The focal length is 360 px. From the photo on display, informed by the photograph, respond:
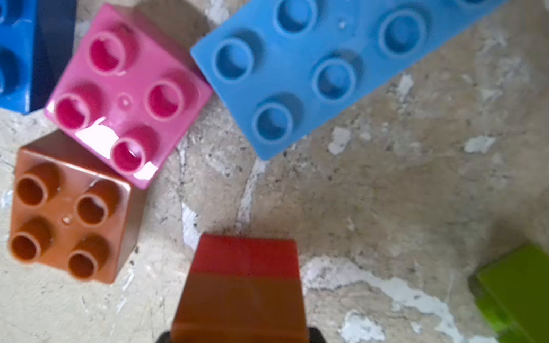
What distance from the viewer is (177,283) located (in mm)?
124

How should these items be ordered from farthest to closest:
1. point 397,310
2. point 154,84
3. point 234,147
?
point 397,310 → point 234,147 → point 154,84

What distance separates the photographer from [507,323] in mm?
115

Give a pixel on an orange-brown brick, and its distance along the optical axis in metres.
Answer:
(71, 216), 0.092 metres

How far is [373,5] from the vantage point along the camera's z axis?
78 millimetres

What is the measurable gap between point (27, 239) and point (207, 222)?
2.04 inches

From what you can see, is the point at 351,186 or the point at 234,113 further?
the point at 351,186

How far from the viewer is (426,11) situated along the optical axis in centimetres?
7.9

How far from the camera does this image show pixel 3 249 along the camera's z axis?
118 millimetres

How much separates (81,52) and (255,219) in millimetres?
68

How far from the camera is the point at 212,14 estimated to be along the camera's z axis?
0.312ft

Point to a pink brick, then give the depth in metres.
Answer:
(127, 89), 0.082 metres

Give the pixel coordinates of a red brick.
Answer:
(245, 255)

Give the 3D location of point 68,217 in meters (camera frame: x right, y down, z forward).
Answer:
(-0.057, 0.012, 0.093)

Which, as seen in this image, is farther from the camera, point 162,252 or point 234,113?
point 162,252

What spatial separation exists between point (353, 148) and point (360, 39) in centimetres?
3.6

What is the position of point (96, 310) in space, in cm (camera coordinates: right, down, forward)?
(-6.6, 4.7, 12.8)

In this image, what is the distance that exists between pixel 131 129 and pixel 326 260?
2.90 inches

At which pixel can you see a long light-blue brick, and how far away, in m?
[350,7], 0.078 m

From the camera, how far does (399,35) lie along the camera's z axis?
0.08 metres

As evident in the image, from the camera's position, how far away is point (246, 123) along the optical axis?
86 mm
